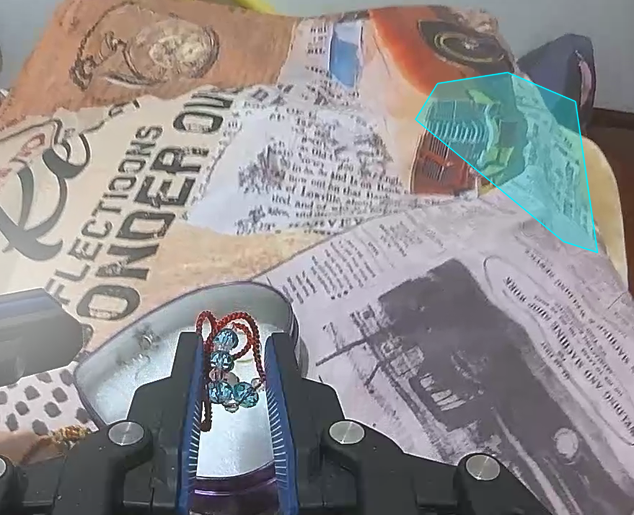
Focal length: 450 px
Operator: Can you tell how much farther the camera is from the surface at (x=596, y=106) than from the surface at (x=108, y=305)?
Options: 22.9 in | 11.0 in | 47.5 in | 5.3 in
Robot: 47.5 in
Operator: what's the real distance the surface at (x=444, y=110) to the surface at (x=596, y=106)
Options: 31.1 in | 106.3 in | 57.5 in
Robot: 57.5 in
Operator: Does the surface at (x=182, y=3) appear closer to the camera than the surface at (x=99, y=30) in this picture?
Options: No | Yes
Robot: No
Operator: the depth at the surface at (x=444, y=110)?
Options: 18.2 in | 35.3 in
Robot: 18.2 in
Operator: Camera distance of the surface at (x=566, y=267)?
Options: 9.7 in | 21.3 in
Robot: 9.7 in
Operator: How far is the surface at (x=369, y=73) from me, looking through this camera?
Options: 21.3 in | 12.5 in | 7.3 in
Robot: 21.3 in
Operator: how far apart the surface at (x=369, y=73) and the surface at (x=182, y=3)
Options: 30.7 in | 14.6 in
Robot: 14.6 in
